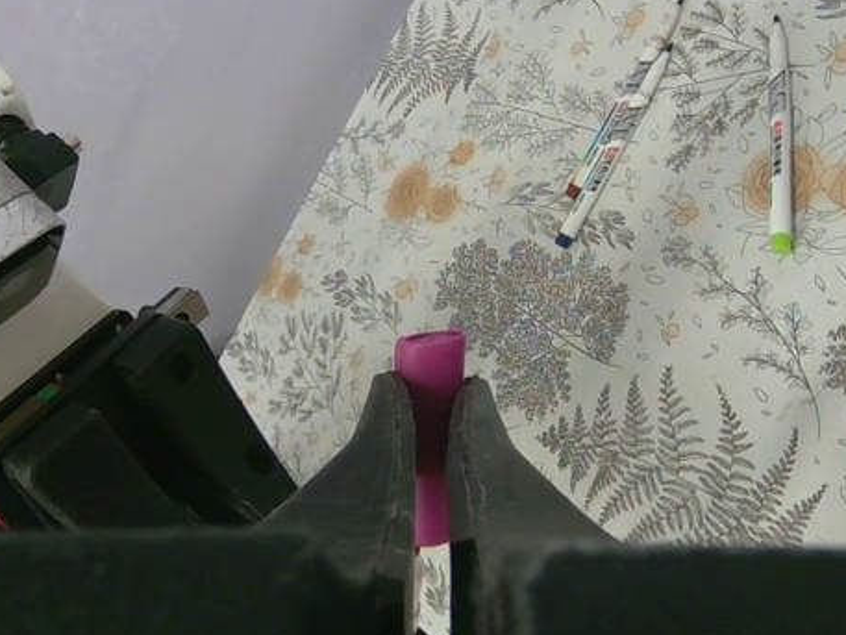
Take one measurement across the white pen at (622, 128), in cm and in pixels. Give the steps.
True size: about 13.4 cm
Opposite edges: (562, 247), (666, 44)
Size in pixels = sqrt((666 - 562)^2 + (247 - 44)^2) = 228 px
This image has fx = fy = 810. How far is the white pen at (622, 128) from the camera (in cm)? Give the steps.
Depth = focal length * true size / size in pixels = 810 * 13.4 / 228 = 47.6 cm
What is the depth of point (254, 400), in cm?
66.2
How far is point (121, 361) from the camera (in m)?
0.198
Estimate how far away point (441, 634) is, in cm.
10.5
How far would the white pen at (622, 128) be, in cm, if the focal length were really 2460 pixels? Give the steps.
Depth = focal length * true size / size in pixels = 2460 * 13.4 / 228 = 144.6 cm
